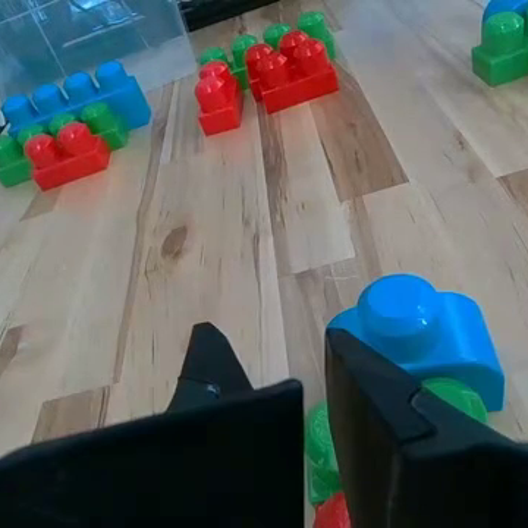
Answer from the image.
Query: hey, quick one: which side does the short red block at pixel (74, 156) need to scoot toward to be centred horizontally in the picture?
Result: right
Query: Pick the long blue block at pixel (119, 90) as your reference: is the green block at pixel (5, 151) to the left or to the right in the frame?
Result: left
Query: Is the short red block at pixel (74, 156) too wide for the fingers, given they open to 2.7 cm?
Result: yes
